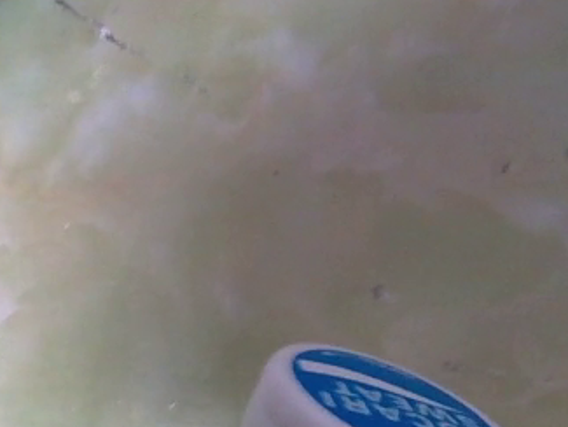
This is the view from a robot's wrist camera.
Does point (177,235) lie farther from the camera than point (437,413)?
=> yep
Let me check the distance from point (318,296) to point (175,27). Report lengths in cm. Round it. Spell it out.
=> five centimetres
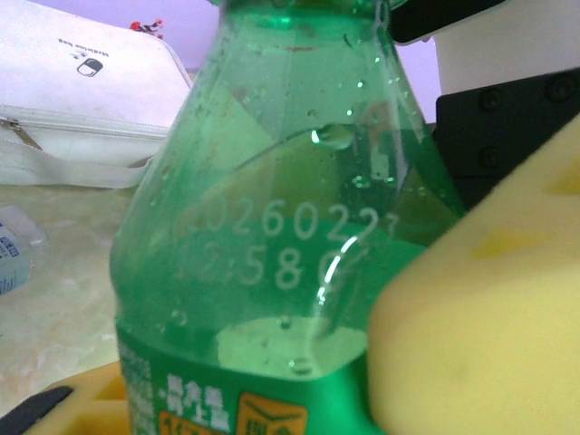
Does point (423,24) lie farther from the camera than point (41,60)?
=> nope
Let me check the distance from point (72,58) to point (423,24). Report lengths in cm. Round it. Spell it out.
=> forty-one centimetres
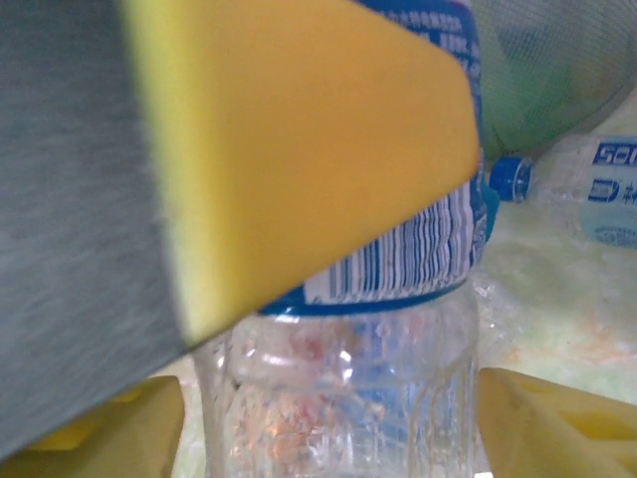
Does point (139,433) lie farther from the camera than point (486,140)?
=> nope
Let me check the distance from point (139,433) to point (582,125). Report lengths in cm. Round it. Spell it out.
=> thirty-four centimetres
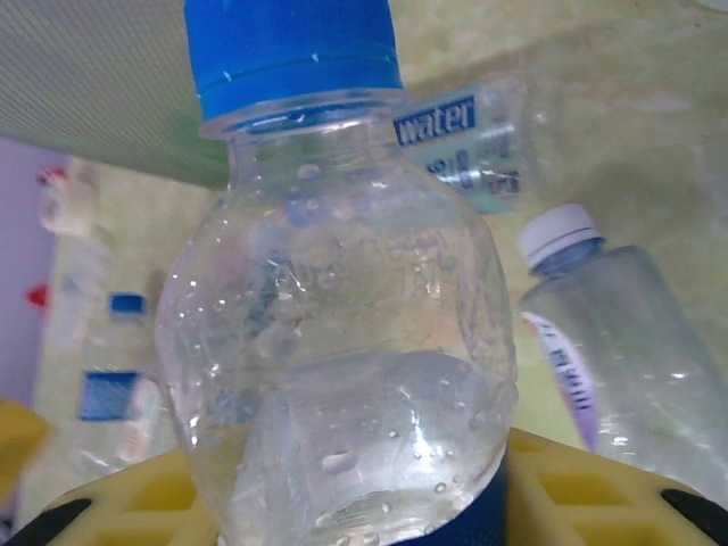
Does point (133,386) lie farther from the camera than point (602,65)?
=> yep
Let me check the distance from point (102,429) to point (586,465). Report lengths in cm. Round it. Spell it out.
=> fifty-three centimetres
